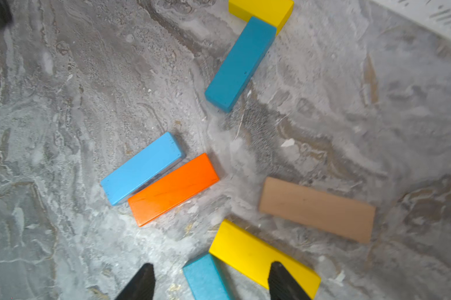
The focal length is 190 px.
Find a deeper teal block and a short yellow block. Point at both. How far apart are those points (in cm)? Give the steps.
Deeper teal block: at (243, 60), depth ≈ 19.4 cm
Short yellow block: at (237, 247), depth ≈ 17.2 cm
Difference in the image plane ≈ 16.5 cm
Depth difference = 19.4 − 17.2 = 2.2 cm
Distance = √(difference in the image plane² + depth difference²) = √(16.5² + 2.2²) = 16.6 cm
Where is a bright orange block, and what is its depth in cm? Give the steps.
Position in the image: (194, 177)
Edges: (132, 213), (212, 166)
Apparent size = √((212 − 132)² + (213 − 166)²) = 93 px
True size ≈ 8.9 cm
Depth = focal length × true size / apparent size = 190 × 8.9 / 93 = 18.2 cm
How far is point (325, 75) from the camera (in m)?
0.20
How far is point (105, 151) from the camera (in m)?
0.22
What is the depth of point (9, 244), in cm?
22.1
